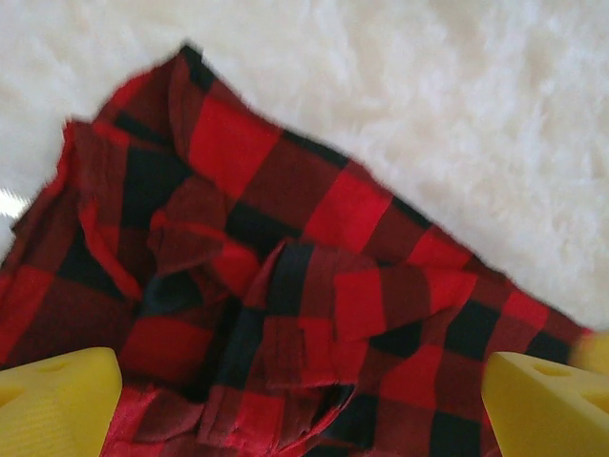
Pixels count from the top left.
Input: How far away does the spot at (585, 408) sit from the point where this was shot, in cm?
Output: 6.5 cm
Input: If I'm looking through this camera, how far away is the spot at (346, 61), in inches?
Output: 9.5 in
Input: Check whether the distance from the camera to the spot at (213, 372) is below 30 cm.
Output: Yep
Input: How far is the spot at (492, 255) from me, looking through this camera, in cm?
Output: 30.1 cm
